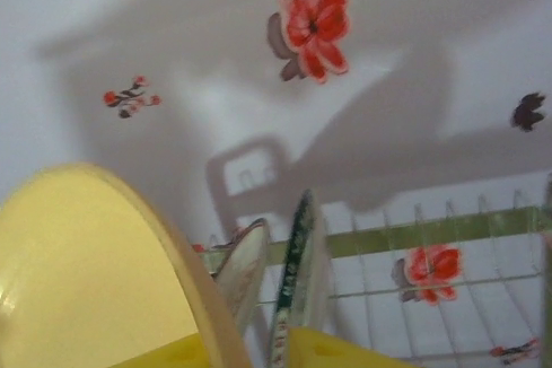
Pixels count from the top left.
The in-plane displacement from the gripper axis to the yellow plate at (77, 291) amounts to 6 cm left and 3 cm down.
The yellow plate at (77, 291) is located 9 cm from the end effector's fingertips.
